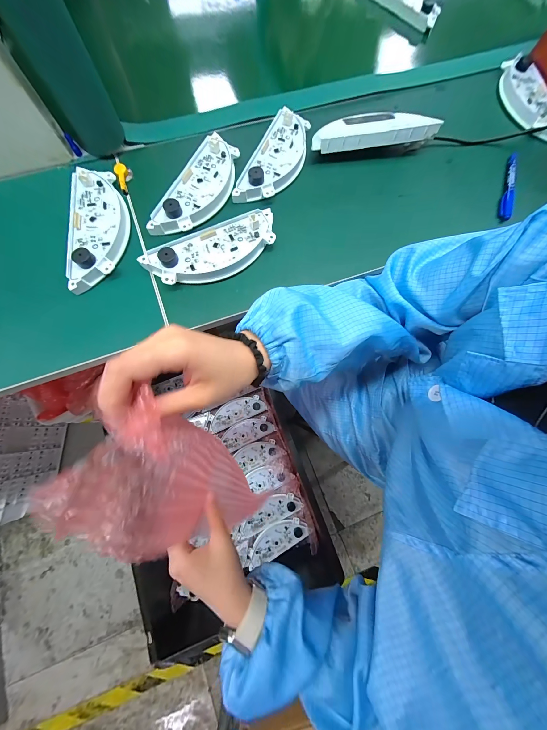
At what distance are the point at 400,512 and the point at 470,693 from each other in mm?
122

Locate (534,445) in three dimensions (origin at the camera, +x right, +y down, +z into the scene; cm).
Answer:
(17.6, 5.4, 16.0)

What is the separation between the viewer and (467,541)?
0.564 feet

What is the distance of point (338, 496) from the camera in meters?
0.97

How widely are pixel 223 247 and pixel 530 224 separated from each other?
0.29 metres

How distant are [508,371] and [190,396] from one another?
254 mm

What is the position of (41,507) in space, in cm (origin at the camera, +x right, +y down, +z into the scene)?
(-85.6, 52.6, 87.4)

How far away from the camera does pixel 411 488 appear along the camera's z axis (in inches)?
10.73

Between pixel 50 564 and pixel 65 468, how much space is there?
335 mm

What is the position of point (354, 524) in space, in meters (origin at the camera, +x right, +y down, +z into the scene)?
(0.323, 0.633, 0.944)

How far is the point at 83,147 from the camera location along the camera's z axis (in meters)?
0.34

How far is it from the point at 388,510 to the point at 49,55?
629mm

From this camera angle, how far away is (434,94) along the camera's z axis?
40.9cm

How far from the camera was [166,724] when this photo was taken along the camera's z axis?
2.699 feet

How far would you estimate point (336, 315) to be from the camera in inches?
10.17

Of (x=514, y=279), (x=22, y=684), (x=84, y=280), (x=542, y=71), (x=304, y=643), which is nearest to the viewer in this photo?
(x=514, y=279)

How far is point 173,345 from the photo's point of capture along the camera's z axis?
162 millimetres

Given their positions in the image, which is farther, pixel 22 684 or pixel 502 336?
pixel 22 684

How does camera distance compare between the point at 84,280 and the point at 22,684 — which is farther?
the point at 22,684

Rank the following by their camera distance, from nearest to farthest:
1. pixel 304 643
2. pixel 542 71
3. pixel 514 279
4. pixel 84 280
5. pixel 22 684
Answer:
1. pixel 514 279
2. pixel 304 643
3. pixel 84 280
4. pixel 542 71
5. pixel 22 684

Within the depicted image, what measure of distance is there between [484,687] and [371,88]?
2.338 feet

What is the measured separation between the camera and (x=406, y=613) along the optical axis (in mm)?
206

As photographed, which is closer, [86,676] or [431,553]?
[431,553]
